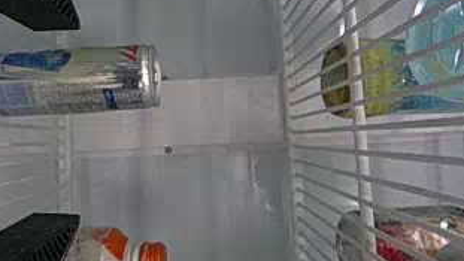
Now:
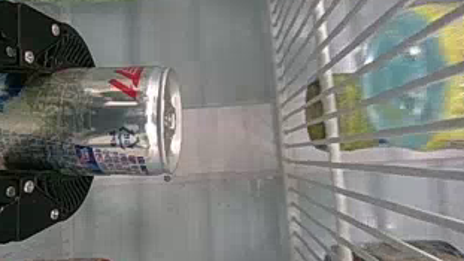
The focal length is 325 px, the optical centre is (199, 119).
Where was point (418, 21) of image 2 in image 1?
out of view
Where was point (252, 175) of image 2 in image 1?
[255, 147]
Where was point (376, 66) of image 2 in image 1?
[425, 18]
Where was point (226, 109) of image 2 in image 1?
[230, 79]
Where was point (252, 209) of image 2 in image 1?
[255, 180]
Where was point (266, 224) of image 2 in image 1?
[268, 195]
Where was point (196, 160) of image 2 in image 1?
[199, 131]
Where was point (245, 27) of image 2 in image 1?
out of view
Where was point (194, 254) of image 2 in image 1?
[196, 225]
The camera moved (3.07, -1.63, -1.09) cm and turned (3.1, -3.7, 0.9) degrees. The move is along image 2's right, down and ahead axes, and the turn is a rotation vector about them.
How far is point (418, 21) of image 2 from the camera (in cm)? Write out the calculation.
In image 1: out of view, so can't triangulate
Depth by eye ≈ 13.3 cm
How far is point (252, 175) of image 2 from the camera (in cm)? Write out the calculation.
In image 1: (255, 147)
Lens distortion: small
Without the rotation = (255, 147) rotated by (-3.1, 3.7, -0.9) degrees = (278, 164)
Parallax in x = 278 − 252 = 26 px
Pixels from centre = 278 − 199 = 79 px
Depth = (focal length × move right − pixels from centre × move ahead) ÷ parallax = (325 × 3.07 − 79 × (-1.09)) ÷ 26 = (997.75 − (-86.11)) ÷ 26 = 1083.86 ÷ 26 = 41.7 cm
